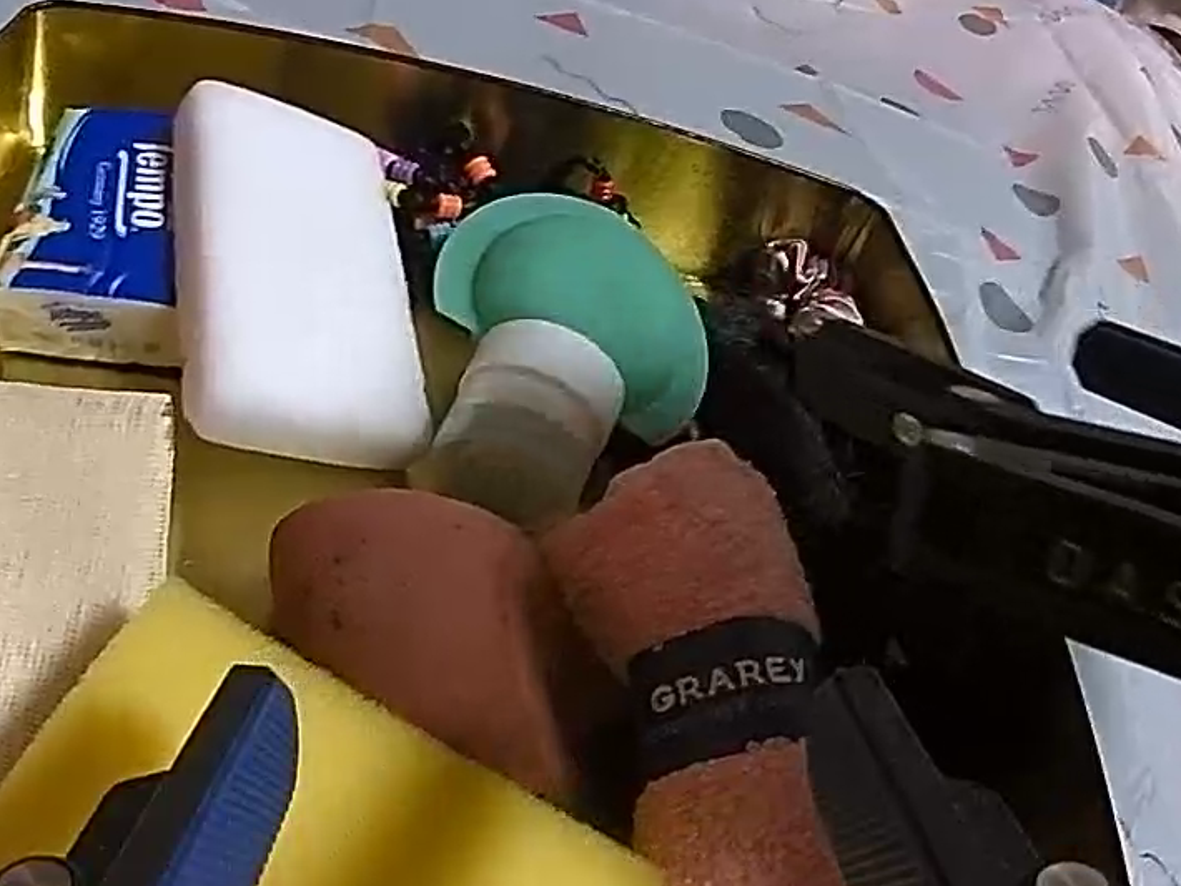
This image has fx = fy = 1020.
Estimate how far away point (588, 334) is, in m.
0.24
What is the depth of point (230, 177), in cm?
22.5
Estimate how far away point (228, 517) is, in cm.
22.2
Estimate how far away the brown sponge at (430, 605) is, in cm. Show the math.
Actual size ≈ 6.0 cm
Edge pixels: (285, 519), (558, 682)
Apparent size = √((558 − 285)² + (682 − 519)²) = 318 px
Depth = focal length × actual size / apparent size = 1020 × 6.0 / 318 = 19.2 cm
